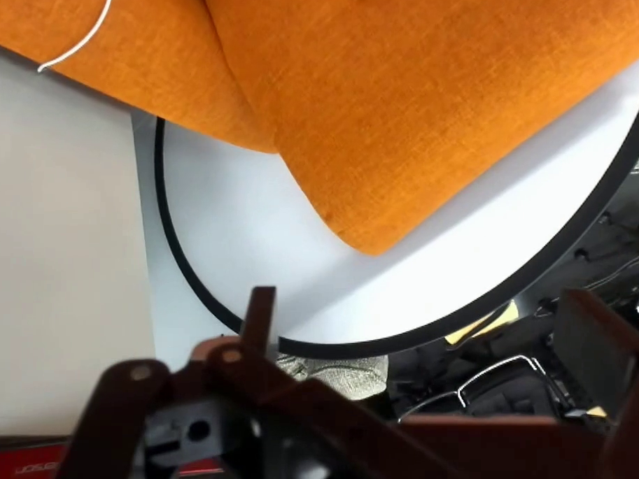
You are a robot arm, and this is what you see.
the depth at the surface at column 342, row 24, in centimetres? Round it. approx. 62 cm
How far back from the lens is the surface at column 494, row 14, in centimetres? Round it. approx. 50 cm
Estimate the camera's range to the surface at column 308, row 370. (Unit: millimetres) approx. 988 mm
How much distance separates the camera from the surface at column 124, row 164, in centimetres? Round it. approx. 83 cm
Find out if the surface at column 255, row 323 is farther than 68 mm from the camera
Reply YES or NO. YES
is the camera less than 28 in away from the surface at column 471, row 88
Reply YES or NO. YES
